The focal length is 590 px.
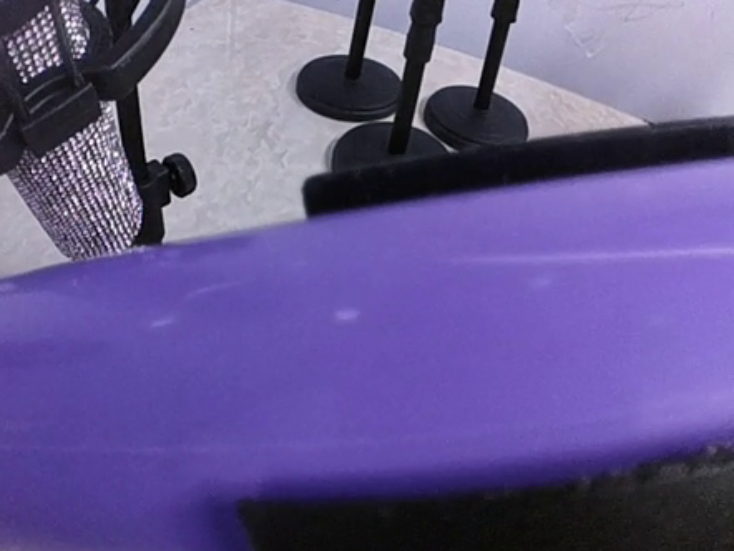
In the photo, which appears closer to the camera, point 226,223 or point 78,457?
point 78,457

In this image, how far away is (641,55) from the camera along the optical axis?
2.270ft

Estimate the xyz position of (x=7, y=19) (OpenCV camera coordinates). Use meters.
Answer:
(-0.071, -0.050, 0.093)

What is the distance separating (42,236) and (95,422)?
428mm

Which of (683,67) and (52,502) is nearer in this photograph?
(52,502)

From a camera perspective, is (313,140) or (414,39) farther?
(313,140)

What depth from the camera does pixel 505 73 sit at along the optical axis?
0.694 meters

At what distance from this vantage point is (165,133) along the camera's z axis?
524 mm

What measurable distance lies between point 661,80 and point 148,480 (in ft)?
2.698

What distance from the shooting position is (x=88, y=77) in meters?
0.102

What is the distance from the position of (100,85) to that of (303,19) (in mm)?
679

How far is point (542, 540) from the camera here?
0.049m

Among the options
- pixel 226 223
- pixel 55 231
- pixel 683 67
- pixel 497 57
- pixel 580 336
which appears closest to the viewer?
pixel 580 336

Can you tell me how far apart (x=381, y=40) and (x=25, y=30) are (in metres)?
0.655

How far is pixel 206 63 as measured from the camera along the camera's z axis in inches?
24.10

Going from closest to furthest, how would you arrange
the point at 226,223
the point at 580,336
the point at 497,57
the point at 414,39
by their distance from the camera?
the point at 580,336 < the point at 414,39 < the point at 226,223 < the point at 497,57

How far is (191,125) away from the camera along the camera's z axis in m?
0.537

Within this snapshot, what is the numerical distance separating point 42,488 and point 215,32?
0.696m

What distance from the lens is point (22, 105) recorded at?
0.096 m

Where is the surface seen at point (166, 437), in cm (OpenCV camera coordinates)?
(-2.2, 1.8, 6.2)

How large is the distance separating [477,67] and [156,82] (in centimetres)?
38.3

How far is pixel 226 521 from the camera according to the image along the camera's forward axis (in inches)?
2.36

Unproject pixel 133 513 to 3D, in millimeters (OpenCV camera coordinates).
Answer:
(-28, 29, 64)
